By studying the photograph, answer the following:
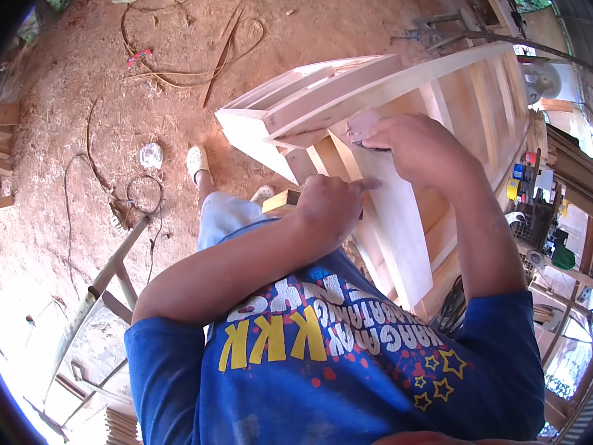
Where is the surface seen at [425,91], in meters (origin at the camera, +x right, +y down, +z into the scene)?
(0.326, -0.338, 0.443)

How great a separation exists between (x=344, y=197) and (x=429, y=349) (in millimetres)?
207

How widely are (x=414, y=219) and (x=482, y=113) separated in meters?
0.659

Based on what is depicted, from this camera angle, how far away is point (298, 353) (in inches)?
6.77

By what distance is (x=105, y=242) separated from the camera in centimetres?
97.2

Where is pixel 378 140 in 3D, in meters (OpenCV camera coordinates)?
(0.109, -0.110, 0.279)

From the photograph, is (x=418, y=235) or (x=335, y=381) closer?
(x=335, y=381)

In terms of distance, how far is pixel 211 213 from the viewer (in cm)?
56.0

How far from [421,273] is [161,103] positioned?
1380mm

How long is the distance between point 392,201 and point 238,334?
1.123 ft

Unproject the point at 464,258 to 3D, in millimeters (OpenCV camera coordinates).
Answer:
(219, 50, 236)

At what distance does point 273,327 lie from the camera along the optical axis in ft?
0.666

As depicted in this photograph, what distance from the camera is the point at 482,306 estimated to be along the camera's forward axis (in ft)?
0.682

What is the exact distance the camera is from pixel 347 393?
0.439ft

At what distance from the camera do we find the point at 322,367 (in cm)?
15.9

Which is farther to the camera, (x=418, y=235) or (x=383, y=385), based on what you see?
(x=418, y=235)

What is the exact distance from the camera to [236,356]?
17.1cm

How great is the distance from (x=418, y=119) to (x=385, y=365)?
0.261 meters

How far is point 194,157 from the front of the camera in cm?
105.7

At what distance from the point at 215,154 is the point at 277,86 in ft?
1.597
